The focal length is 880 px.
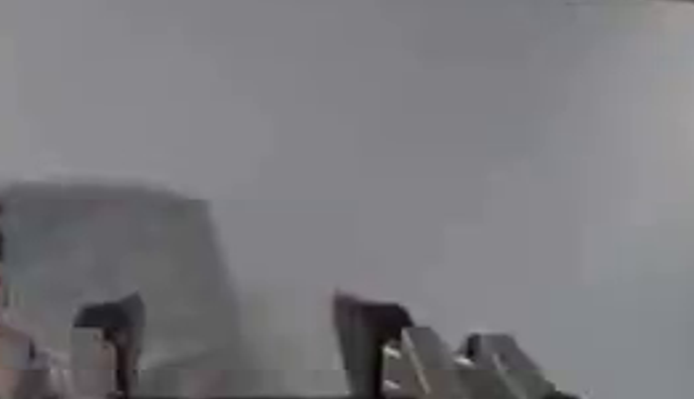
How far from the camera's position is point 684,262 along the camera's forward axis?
1.653ft

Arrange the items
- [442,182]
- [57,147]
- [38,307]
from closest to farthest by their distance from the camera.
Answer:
[38,307], [57,147], [442,182]

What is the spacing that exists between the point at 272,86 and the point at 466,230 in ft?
0.415

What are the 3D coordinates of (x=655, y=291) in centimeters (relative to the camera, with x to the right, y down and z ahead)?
(14.8, 4.3, 47.3)

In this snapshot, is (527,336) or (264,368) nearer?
(264,368)

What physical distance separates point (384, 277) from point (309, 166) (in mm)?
71

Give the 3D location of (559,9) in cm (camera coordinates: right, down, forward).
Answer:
(16.0, -14.7, 70.0)

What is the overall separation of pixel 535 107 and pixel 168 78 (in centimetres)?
23.8

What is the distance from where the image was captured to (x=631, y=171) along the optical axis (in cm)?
55.2

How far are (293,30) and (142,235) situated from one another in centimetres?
24.2

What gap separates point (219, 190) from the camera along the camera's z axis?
402mm

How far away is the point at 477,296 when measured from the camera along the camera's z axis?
41.7 centimetres

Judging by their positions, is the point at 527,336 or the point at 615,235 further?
the point at 615,235

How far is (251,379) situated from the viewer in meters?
0.331

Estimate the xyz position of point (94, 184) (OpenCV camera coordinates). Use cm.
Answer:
(-9.7, -0.5, 32.7)

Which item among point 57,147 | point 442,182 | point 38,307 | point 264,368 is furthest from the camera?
point 442,182

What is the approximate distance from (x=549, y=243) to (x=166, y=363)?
241mm

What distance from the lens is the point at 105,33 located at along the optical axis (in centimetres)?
45.7

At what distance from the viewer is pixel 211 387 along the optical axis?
29.9cm

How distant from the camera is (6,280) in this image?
0.938 feet

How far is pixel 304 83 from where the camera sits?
49.1 cm

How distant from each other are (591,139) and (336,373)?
281 millimetres

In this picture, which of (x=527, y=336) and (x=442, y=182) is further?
(x=442, y=182)
